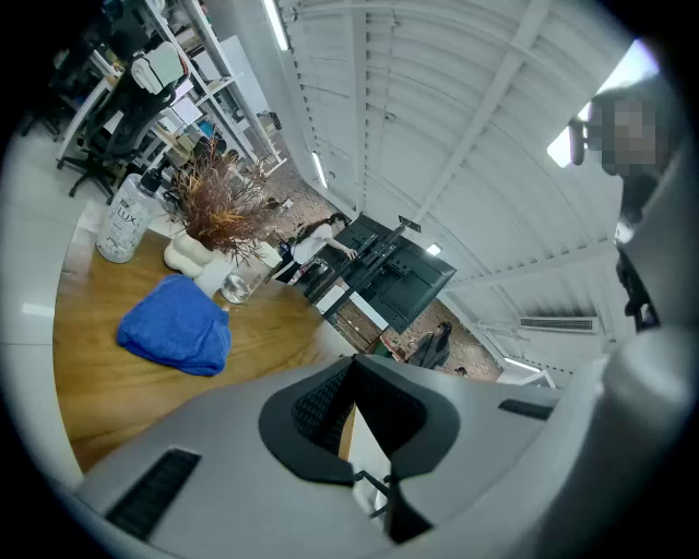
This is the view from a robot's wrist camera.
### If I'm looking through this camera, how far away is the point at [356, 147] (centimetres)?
208.7 centimetres

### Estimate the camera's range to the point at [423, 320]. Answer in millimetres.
3547 millimetres

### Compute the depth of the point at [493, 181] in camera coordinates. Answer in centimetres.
129.5 centimetres

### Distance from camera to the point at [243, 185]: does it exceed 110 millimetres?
yes

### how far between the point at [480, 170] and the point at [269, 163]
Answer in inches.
127.4 inches

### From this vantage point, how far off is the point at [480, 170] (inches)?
52.0 inches

